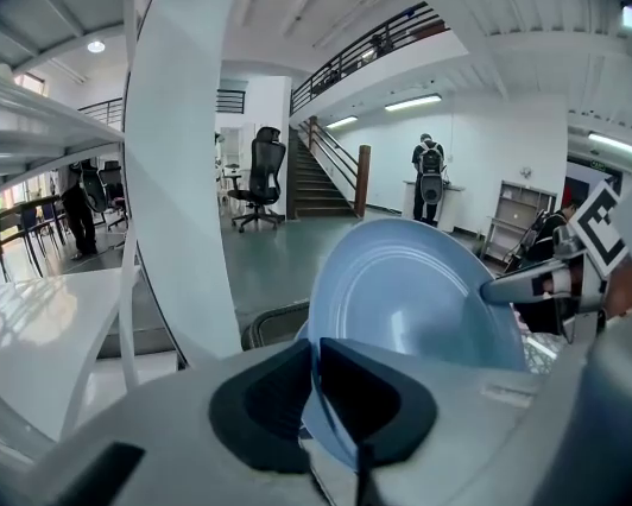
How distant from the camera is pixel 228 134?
4.732 metres

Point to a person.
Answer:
[430, 168]

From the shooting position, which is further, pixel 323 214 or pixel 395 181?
pixel 395 181

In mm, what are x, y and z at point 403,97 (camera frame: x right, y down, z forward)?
(1796, -3155, 2761)

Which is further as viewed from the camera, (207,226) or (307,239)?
(307,239)

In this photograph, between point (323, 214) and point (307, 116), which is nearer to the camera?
point (323, 214)

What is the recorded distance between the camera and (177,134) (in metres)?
0.305

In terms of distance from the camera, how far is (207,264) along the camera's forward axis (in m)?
0.509

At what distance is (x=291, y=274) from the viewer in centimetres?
121.3

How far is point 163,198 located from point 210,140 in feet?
0.891

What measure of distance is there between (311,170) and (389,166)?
1.826 m

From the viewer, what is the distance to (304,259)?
4.732ft

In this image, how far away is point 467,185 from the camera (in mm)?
2447

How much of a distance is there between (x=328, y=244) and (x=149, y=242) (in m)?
1.560

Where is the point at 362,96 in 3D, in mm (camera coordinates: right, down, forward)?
(972, -3181, 2904)

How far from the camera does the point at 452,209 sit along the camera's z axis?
244.2cm

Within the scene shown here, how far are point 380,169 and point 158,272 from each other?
4699 millimetres

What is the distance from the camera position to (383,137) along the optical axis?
3736 millimetres
